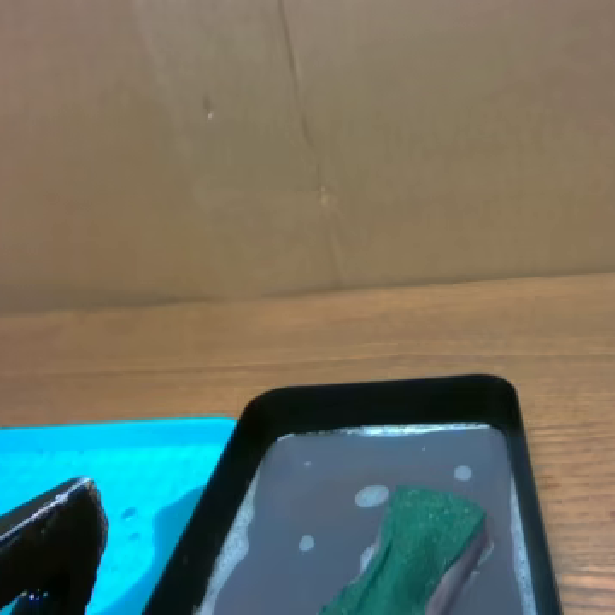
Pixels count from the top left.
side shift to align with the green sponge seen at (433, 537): right 1.4 inches
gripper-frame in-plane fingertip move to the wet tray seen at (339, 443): left 0.8 inches, then down 7.2 inches
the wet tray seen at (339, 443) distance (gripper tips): 12.2 inches
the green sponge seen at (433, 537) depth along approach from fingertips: 5.9 inches
